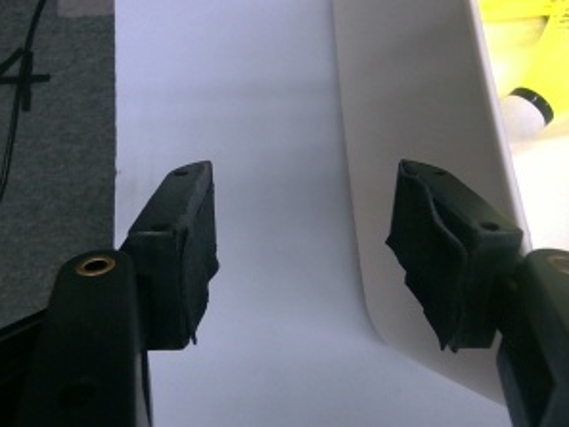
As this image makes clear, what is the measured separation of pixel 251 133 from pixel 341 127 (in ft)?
0.173

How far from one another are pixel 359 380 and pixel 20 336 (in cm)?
18.4

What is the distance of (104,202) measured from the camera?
852mm

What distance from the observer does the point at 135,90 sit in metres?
0.238

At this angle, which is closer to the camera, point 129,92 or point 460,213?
point 460,213

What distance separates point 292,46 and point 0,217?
0.829 metres

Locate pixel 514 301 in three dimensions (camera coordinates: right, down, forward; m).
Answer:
(0.042, 0.016, 0.076)

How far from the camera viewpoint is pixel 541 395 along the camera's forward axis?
6.4cm

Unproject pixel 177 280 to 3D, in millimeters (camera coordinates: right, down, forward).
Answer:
(-21, 13, 79)

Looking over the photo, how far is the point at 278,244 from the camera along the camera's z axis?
0.752 ft

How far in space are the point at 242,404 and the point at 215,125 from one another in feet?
0.499

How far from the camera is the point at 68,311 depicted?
6.4cm

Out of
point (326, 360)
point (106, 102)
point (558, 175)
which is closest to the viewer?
point (326, 360)

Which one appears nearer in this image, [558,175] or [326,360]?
[326,360]

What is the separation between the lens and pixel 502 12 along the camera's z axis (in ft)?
0.778

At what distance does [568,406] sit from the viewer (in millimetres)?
56

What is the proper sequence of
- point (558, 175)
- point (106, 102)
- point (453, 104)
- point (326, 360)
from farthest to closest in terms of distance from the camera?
point (106, 102) → point (558, 175) → point (326, 360) → point (453, 104)

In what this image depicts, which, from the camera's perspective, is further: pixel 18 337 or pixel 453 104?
pixel 453 104

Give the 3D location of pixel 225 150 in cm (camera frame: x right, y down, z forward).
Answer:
(-3.4, -3.6, 23.6)

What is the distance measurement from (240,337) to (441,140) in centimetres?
14.1

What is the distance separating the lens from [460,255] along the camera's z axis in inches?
3.09

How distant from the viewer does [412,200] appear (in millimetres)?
97

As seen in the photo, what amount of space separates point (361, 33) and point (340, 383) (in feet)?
0.593
